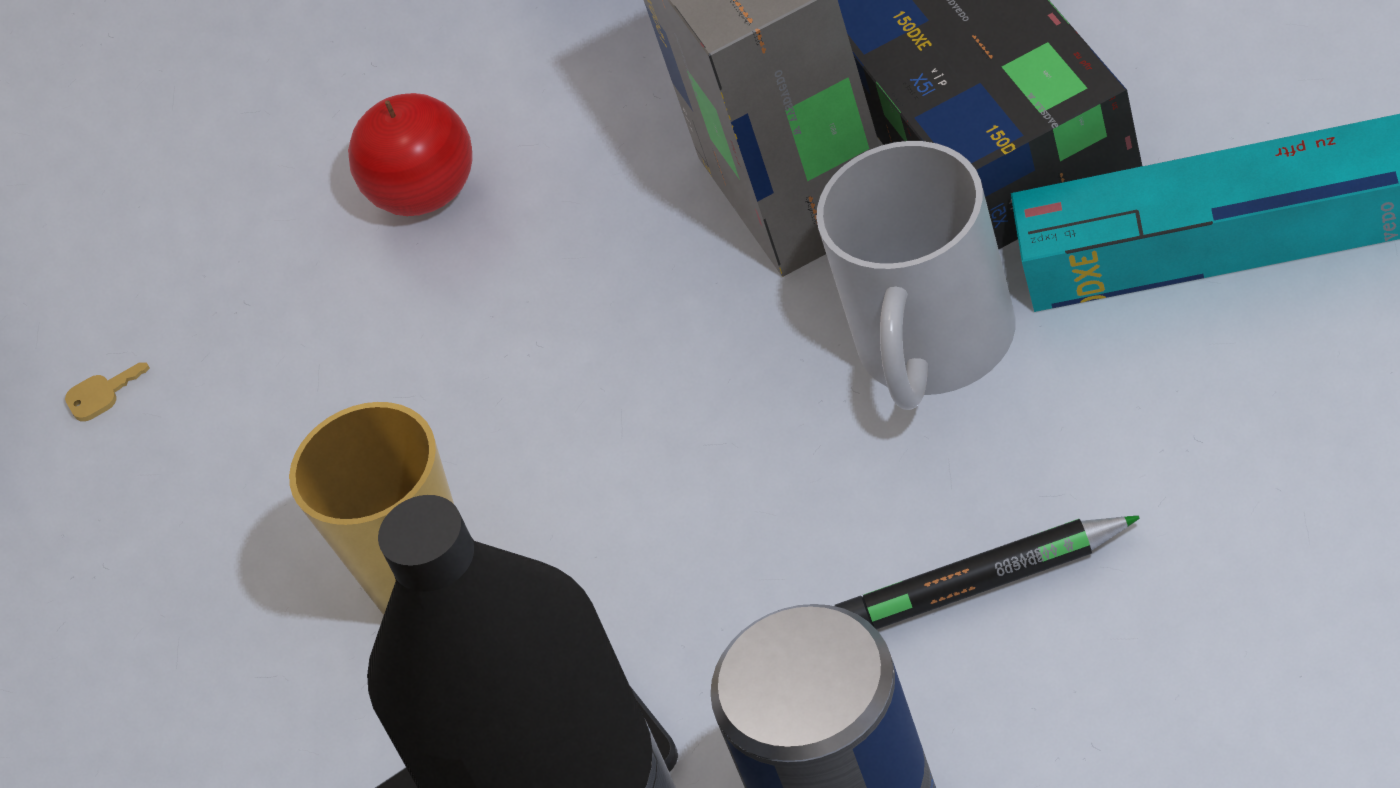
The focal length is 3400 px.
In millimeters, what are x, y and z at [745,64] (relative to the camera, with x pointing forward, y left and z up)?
(1524, -20, 148)

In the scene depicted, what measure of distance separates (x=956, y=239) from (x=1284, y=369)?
16.2cm

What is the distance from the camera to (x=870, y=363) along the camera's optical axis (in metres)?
1.566

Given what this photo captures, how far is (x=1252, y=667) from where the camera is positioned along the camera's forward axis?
143.1 cm

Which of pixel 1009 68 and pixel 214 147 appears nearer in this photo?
pixel 1009 68

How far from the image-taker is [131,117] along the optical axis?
180.6 cm

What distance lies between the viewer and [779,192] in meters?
1.588

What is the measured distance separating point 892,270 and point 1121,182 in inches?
5.37

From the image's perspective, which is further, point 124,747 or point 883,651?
point 124,747

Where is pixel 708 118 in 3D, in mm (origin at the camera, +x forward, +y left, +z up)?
(1598, -4, 129)

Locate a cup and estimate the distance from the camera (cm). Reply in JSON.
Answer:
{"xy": [365, 482], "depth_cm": 153.9}

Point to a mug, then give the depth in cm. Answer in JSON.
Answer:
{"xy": [931, 297], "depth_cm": 151.0}

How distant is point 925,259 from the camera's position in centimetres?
149.2

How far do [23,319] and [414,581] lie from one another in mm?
617

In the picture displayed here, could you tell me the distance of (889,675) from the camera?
1.341 metres

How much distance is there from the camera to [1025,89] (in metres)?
1.585

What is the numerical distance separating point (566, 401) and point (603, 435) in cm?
3.0

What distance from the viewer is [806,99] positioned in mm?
1555
